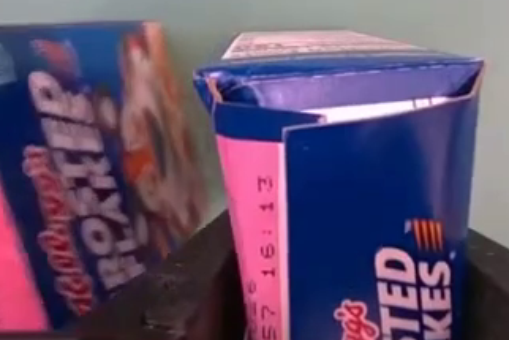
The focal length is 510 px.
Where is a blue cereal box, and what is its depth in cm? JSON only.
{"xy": [342, 108], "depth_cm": 6.3}
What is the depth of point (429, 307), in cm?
6.8
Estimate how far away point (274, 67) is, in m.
0.065
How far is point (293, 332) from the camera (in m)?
0.070
